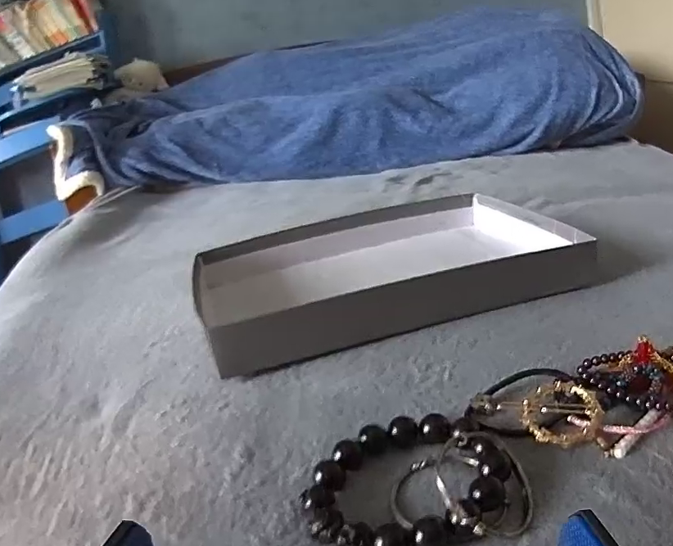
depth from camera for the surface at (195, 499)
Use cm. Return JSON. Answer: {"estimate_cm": 20.7}
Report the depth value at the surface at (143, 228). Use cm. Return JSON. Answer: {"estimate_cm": 78.5}
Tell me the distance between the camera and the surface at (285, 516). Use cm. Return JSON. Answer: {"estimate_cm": 19.2}
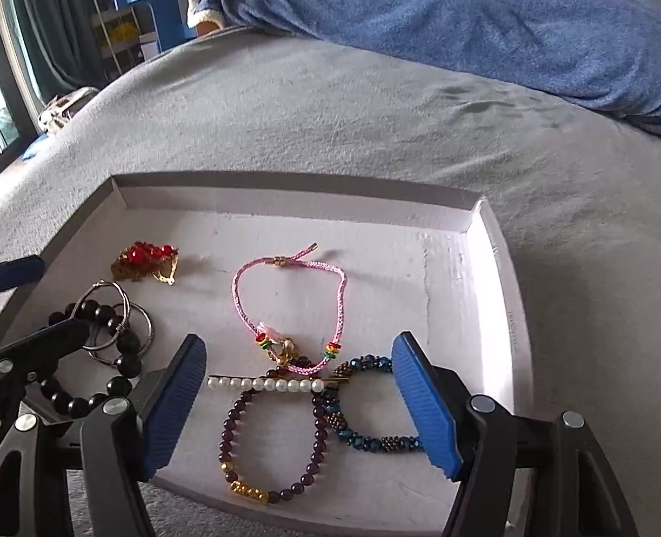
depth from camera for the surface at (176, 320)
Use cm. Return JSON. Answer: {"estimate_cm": 18.2}
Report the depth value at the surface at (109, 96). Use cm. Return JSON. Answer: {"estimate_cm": 42.5}
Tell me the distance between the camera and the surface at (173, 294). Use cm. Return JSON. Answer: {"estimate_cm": 19.4}
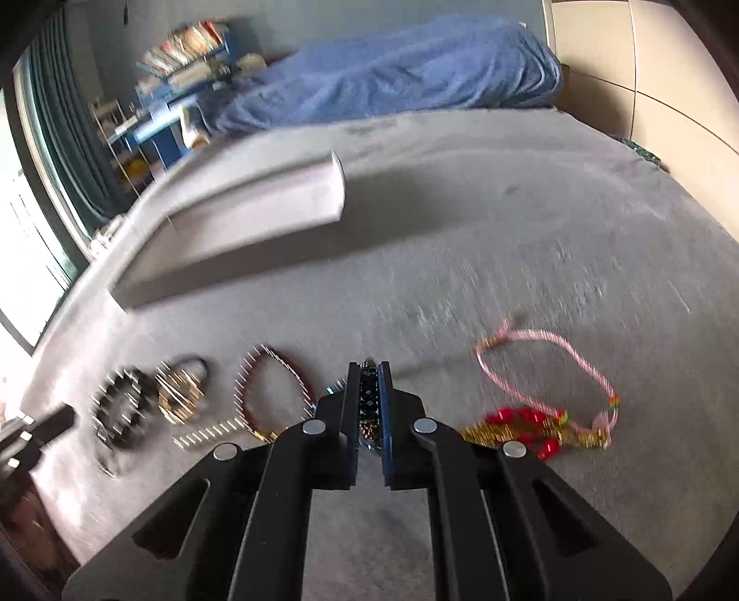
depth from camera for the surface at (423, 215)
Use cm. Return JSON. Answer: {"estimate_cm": 27.0}
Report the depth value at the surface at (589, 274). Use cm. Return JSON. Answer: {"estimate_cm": 17.9}
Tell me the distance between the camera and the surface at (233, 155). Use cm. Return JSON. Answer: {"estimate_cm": 68.1}
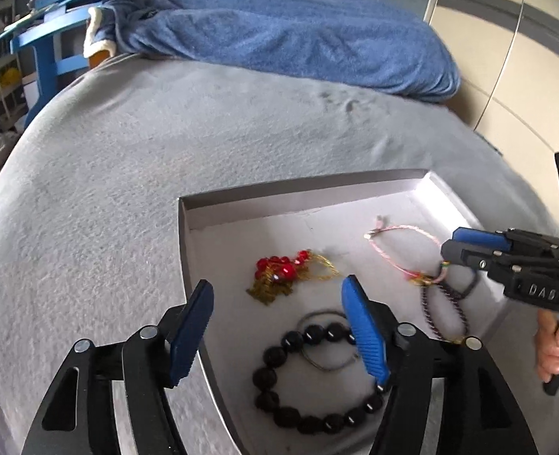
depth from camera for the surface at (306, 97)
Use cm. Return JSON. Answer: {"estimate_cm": 46.3}
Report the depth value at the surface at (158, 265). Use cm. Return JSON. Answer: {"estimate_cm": 16.9}
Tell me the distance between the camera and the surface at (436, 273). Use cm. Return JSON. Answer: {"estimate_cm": 20.5}
